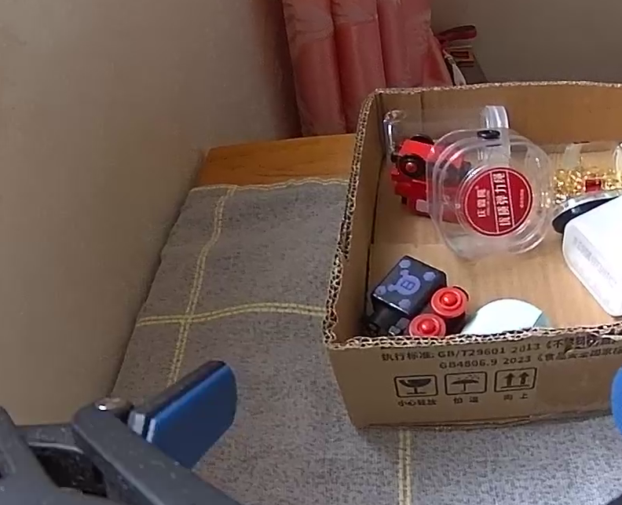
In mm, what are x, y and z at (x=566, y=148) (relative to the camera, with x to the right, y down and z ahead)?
(182, -75, 389)

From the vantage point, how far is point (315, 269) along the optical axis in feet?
1.335

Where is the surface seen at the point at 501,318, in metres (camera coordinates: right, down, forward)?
(0.103, 0.037, 0.308)

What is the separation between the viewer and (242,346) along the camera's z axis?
0.371m

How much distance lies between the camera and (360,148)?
385 mm

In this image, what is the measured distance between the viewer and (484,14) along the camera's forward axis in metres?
1.343

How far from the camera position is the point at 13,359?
11.20 inches

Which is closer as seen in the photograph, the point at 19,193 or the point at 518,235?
the point at 19,193

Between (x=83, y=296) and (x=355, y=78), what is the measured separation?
0.541 meters

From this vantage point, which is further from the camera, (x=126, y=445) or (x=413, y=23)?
(x=413, y=23)

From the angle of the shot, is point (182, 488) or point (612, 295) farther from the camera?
point (612, 295)

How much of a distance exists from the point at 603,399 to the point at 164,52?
1.404ft

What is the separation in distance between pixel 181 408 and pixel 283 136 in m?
0.757

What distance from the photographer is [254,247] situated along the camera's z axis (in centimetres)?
43.8

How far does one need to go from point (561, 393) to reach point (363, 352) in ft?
0.351

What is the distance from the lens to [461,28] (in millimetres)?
1350

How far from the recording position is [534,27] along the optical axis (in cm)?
134.1

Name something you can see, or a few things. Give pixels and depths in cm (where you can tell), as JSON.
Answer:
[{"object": "red label", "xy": [495, 201], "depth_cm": 34.0}, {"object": "pale round lid", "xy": [506, 319]}, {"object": "cardboard box", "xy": [557, 370], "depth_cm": 26.1}, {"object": "red toy", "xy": [412, 166], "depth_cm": 39.3}, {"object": "grey checked mat", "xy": [243, 299], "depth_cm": 40.1}]
